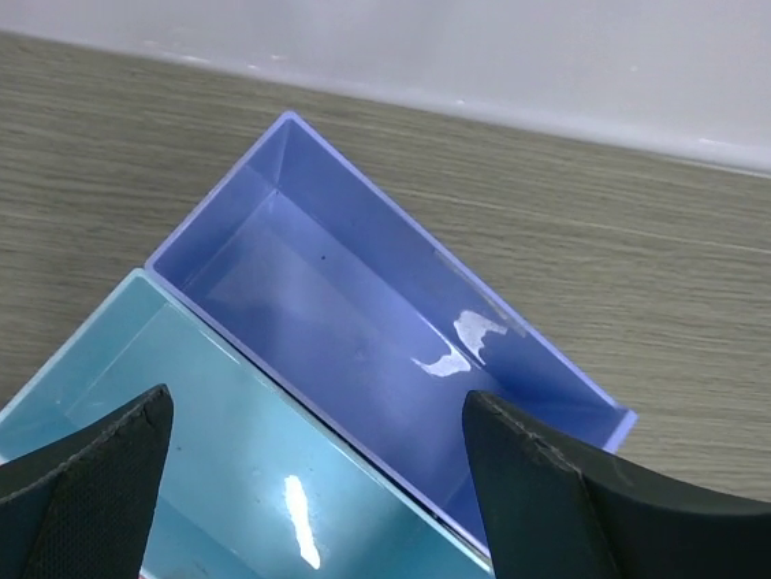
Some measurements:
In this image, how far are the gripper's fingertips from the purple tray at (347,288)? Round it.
Roughly 12 centimetres
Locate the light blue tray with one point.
(238,466)
